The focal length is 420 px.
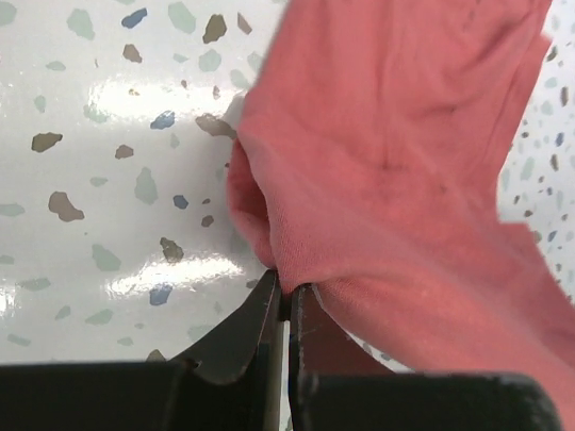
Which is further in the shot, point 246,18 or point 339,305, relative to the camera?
point 246,18

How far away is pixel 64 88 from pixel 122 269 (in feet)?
0.339

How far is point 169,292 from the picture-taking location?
0.847ft

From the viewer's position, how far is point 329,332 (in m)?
0.089

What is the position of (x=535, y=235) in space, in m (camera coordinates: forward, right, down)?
(0.416, 0.258, 0.021)

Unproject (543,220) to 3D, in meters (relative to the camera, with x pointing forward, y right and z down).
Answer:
(0.422, 0.271, 0.006)

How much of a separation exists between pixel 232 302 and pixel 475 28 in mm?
307

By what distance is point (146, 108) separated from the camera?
0.242 metres

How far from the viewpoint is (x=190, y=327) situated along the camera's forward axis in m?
0.266

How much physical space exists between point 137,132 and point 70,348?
0.127 m

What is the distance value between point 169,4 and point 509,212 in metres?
0.346

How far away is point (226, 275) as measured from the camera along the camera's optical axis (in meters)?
0.273

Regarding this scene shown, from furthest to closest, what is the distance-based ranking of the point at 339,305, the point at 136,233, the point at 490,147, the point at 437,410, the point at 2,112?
the point at 490,147, the point at 136,233, the point at 2,112, the point at 339,305, the point at 437,410

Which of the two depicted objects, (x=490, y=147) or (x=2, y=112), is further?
(x=490, y=147)

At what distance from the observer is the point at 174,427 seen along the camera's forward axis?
3.5cm

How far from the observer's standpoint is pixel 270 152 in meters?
0.230

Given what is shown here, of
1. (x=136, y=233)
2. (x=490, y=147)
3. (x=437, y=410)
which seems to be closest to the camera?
(x=437, y=410)

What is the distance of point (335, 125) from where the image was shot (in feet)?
0.965

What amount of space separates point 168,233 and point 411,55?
22.8 cm

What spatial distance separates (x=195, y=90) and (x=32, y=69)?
83mm

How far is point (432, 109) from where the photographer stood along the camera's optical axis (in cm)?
33.4

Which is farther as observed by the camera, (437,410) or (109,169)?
(109,169)

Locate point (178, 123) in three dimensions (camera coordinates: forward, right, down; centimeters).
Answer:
(25.1, -6.5, -5.5)
